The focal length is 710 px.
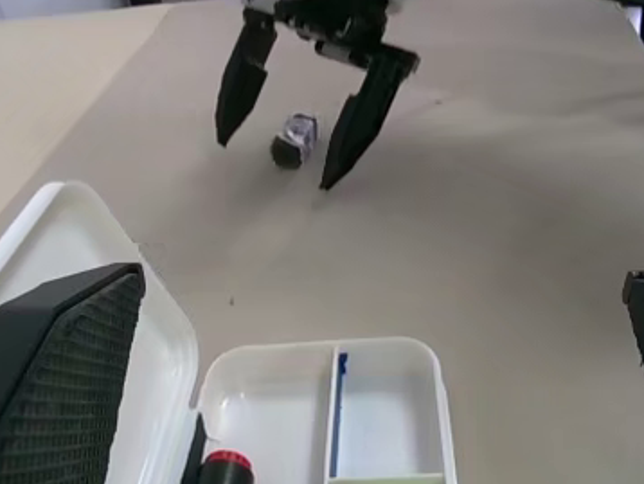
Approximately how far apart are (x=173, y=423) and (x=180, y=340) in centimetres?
3.2

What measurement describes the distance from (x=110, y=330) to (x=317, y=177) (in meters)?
0.336

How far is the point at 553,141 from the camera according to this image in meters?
0.421

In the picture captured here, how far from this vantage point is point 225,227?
391 millimetres

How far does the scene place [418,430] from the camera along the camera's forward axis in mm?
253

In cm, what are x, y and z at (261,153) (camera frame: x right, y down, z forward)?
(-3.9, -5.6, 45.7)

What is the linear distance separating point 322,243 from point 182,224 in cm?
8.7

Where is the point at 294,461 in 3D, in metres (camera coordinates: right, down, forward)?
(-0.010, 0.078, 0.251)

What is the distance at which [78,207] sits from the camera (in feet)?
0.738

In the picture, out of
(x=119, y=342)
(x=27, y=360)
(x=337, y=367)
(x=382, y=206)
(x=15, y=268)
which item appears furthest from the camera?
(x=382, y=206)

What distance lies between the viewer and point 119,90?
1.919 ft

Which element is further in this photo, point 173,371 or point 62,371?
point 173,371

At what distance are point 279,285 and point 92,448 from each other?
259 mm

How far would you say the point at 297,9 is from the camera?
362mm

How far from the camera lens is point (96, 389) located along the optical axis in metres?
0.084

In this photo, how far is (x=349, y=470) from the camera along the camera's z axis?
24.4 cm

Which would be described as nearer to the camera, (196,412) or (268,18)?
(196,412)

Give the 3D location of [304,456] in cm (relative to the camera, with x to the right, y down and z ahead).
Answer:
(-0.6, 7.6, 25.2)

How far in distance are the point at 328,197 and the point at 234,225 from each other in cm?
5.5

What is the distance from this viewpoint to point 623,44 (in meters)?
0.524

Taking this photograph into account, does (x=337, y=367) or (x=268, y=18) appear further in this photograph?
(x=268, y=18)

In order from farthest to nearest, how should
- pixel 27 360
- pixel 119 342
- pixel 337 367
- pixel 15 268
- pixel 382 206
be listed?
pixel 382 206
pixel 337 367
pixel 15 268
pixel 119 342
pixel 27 360

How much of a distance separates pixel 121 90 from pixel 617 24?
0.408 metres
